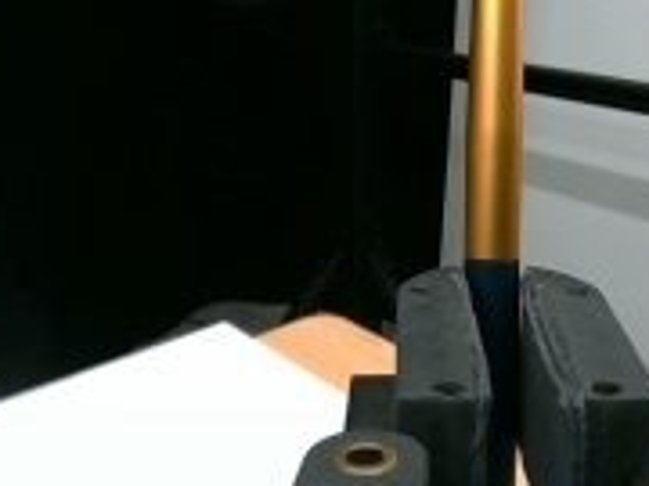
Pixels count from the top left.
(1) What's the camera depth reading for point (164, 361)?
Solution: About 56.2 cm
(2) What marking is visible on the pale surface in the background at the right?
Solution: A darker grey band
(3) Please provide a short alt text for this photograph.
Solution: A dark gripper holds a slender gold and dark blue object upright beside a white sheet on a table.
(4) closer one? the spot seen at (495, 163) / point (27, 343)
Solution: The spot seen at (495, 163)
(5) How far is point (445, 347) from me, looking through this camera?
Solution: About 8.5 cm
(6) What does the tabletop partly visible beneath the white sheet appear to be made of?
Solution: Wood or wood-effect laminate
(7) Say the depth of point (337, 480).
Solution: About 6.6 cm
